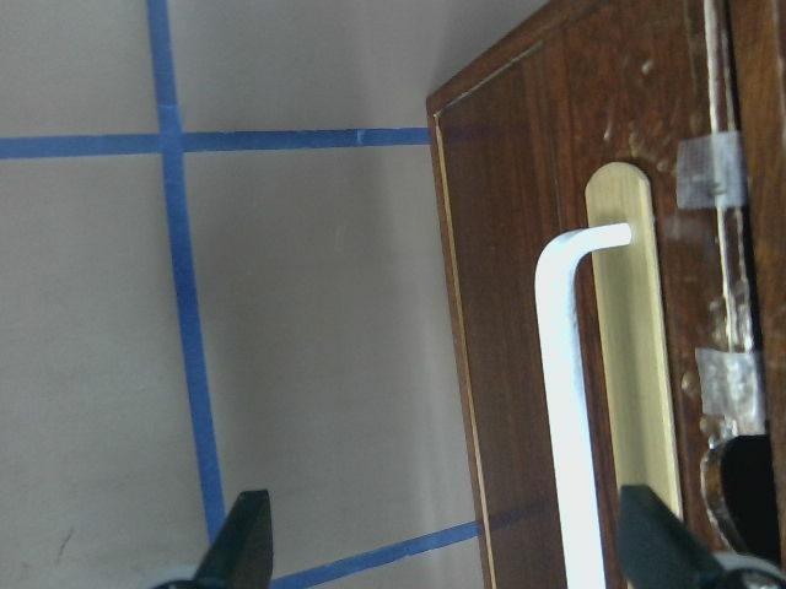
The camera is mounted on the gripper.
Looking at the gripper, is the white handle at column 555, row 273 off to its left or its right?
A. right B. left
A
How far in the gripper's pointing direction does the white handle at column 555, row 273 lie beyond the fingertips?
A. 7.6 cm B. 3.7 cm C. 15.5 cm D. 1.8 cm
B
